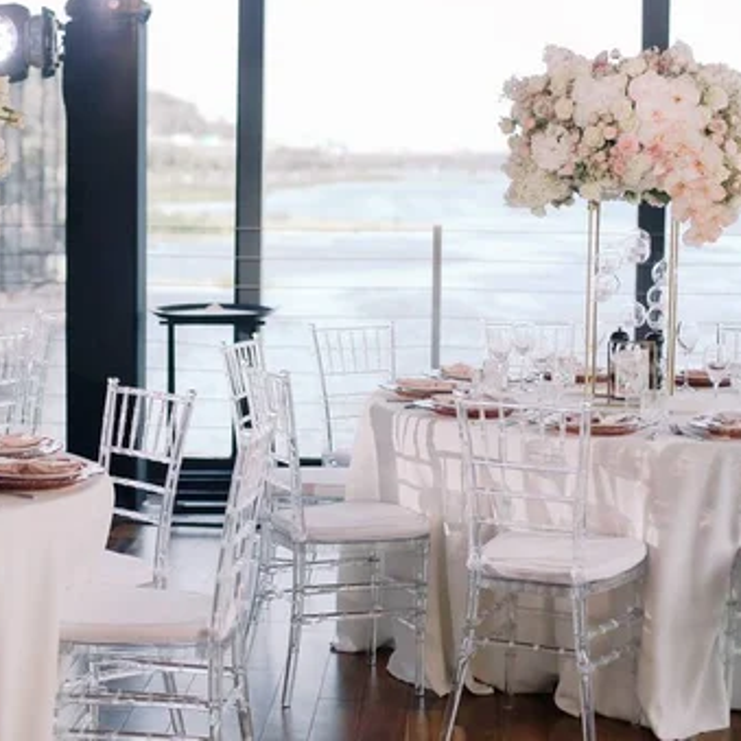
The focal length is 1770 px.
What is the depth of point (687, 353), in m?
5.852
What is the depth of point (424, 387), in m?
5.764
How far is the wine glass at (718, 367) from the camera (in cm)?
612.9
